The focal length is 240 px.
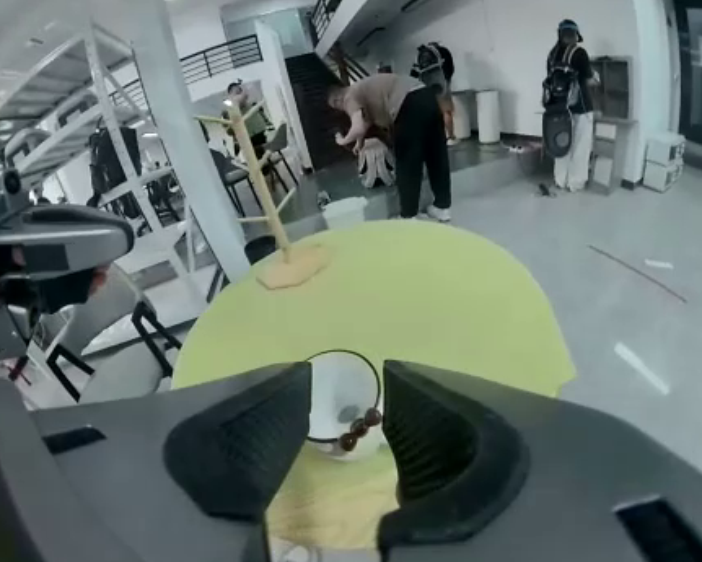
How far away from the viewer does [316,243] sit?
59.2 centimetres

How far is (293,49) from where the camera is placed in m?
4.849

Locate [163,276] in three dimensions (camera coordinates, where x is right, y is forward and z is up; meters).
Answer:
(-1.685, 1.923, -0.007)

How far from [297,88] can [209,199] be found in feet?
8.200

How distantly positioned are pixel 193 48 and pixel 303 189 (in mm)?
6150

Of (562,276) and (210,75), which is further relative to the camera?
(210,75)

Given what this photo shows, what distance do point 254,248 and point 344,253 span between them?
1521mm

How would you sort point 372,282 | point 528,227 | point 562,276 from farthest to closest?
1. point 528,227
2. point 562,276
3. point 372,282

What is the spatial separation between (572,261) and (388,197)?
1468 mm

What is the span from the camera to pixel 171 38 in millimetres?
920

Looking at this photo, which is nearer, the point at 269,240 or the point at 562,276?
the point at 562,276

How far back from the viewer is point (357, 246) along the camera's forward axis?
1.789 feet

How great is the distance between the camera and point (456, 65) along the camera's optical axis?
2.722 m

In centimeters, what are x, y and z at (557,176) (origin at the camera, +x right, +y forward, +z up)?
(205.6, 184.9, 95.2)

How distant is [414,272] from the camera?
43.6 centimetres

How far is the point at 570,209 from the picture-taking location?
1.580 m

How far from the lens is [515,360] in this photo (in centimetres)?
26.6

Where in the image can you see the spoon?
(359, 430)
